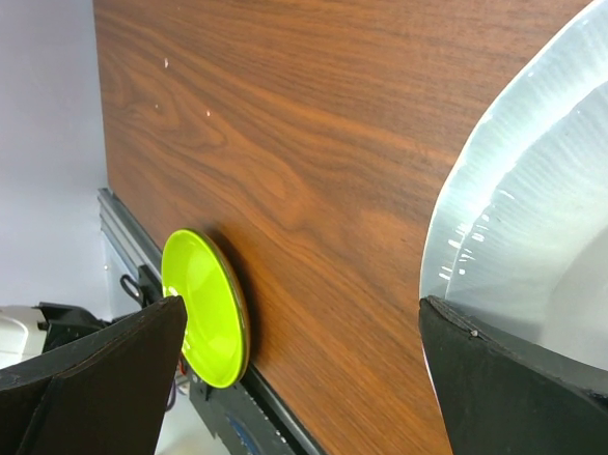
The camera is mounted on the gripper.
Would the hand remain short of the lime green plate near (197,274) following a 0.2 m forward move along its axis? Nope
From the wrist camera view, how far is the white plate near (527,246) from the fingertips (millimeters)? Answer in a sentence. The straight-line distance between the gripper tips and the white plate near (527,246) is 76 mm.
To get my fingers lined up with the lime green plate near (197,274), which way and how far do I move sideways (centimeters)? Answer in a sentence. Compared with the fingertips, the lime green plate near (197,274) sits off to the side by 10.2 cm left.
